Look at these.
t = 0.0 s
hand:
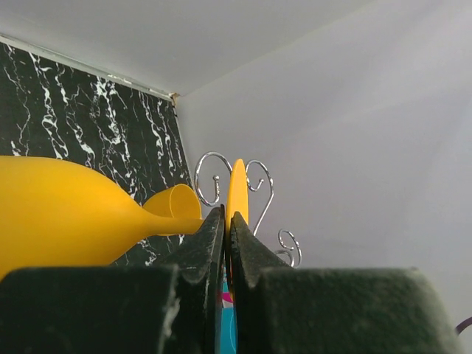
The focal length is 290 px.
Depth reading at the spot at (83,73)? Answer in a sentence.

The camera is 592 mm from the spot at (83,73).

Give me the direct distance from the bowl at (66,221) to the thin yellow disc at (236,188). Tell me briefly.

approx 87 mm

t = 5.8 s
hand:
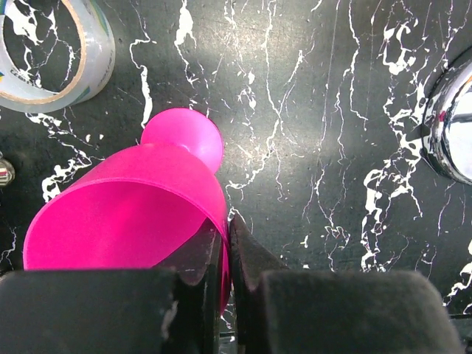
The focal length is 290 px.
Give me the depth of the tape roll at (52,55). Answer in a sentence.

It's 230 mm away.

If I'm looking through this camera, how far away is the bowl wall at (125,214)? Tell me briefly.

Estimated at 156 mm.

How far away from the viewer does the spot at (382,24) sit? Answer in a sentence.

That's 242 mm.

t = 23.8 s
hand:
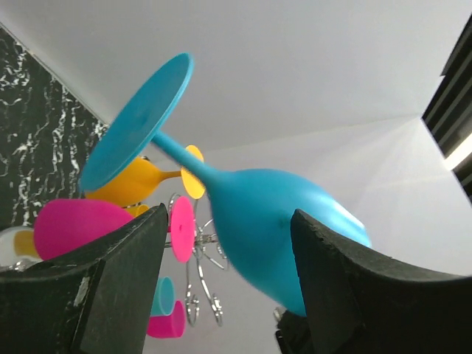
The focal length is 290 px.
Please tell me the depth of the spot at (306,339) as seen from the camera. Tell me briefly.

Roughly 227 mm.

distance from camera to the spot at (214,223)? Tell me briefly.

Approximately 166 mm.

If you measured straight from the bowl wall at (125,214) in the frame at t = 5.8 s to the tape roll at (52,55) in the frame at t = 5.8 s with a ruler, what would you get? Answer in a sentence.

It comes to 164 mm.

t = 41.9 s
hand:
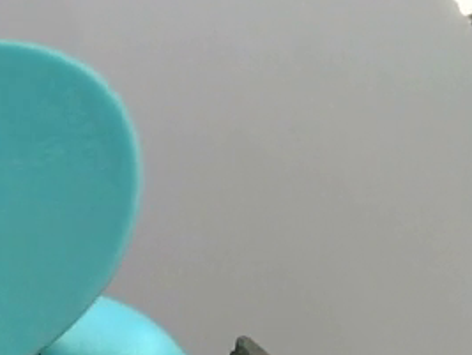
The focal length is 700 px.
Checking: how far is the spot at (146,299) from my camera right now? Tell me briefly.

Approximately 537 mm.

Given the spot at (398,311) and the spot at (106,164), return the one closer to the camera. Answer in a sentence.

The spot at (106,164) is closest.

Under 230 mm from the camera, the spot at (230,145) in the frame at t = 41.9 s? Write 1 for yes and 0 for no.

0

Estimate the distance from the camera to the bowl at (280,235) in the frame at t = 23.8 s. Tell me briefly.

Estimated at 152 mm.

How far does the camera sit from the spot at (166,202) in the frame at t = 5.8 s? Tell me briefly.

Approximately 166 mm.

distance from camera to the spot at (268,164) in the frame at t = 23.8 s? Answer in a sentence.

The camera is 969 mm from the spot at (268,164) in the frame at t = 23.8 s.

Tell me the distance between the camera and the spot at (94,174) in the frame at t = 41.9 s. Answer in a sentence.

The spot at (94,174) in the frame at t = 41.9 s sits about 105 mm away.

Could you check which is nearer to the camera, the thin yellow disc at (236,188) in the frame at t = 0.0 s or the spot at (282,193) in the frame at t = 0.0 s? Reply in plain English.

Looks like the thin yellow disc at (236,188) in the frame at t = 0.0 s.

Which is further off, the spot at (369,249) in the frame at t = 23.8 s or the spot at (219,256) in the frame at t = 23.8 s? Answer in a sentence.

The spot at (219,256) in the frame at t = 23.8 s is the more distant one.

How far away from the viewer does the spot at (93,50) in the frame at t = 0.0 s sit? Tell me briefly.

597 mm from the camera.

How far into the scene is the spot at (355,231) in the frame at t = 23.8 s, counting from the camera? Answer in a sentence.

It's about 164 mm away.

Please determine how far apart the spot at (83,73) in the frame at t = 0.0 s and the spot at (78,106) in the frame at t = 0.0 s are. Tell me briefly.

Best guess: 82 mm.

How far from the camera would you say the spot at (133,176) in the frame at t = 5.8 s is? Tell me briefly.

98 mm.

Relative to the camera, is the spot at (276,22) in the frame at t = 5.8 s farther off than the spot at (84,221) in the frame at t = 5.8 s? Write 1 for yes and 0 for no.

1

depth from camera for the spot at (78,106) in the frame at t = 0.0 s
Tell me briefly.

Close to 560 mm.

